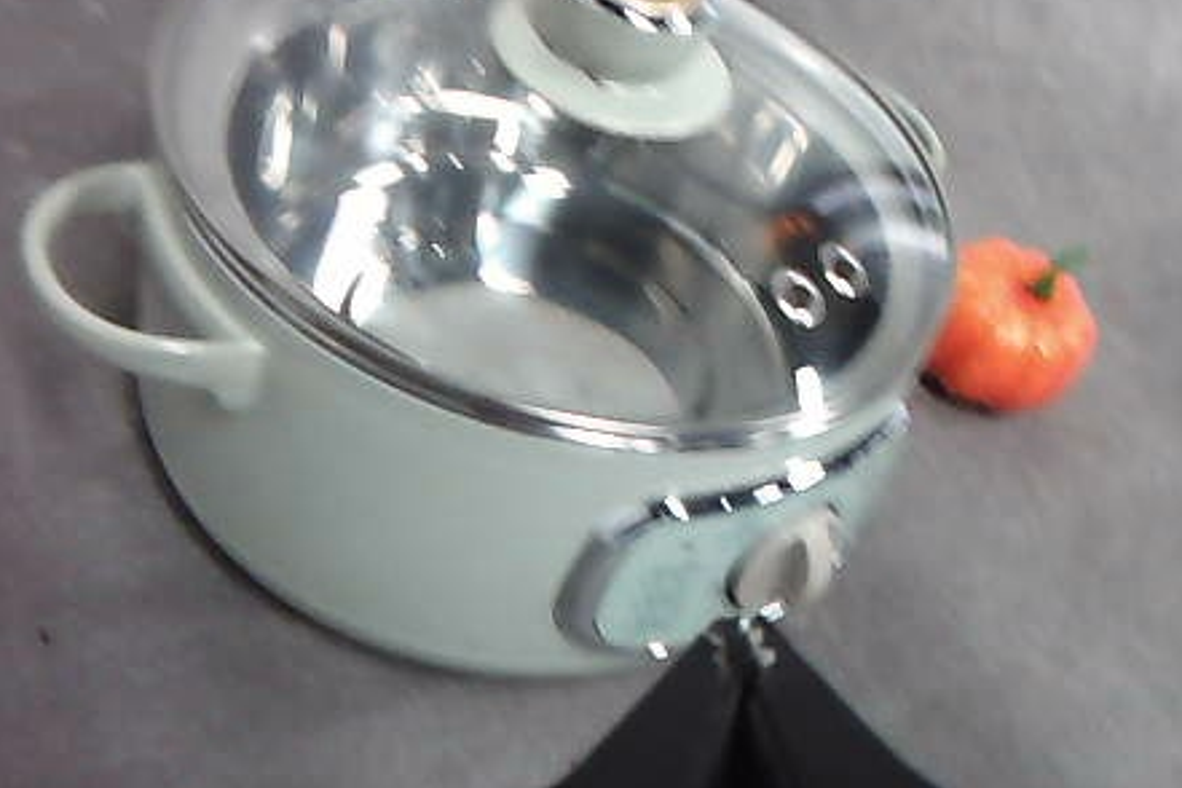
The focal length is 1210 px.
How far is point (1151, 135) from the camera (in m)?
0.80
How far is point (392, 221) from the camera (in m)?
0.45
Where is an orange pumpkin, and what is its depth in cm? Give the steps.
Location: (1017, 344)
Edge pixels: (994, 409), (1041, 253)
Size in the image = √((1041 − 994)² + (409 − 253)²) = 163 px
Actual size ≈ 7.5 cm
Distance from the camera = focal length × actual size ÷ size in the image = 1210 × 7.5 ÷ 163 = 55.7 cm
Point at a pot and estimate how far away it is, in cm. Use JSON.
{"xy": [545, 277], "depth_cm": 49.5}
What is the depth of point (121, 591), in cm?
37.7
